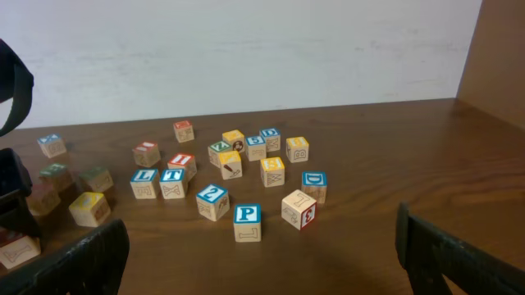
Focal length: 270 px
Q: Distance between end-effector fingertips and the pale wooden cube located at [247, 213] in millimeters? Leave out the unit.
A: 210
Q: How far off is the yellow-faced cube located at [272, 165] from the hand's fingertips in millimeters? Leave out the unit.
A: 288
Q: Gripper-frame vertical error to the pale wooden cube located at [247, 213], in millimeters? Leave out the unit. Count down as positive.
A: 122
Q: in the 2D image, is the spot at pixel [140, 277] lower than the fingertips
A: yes
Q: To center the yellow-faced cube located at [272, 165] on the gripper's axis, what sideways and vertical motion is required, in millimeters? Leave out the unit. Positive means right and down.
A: (16, 112)
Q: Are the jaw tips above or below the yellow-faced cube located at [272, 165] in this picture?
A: below
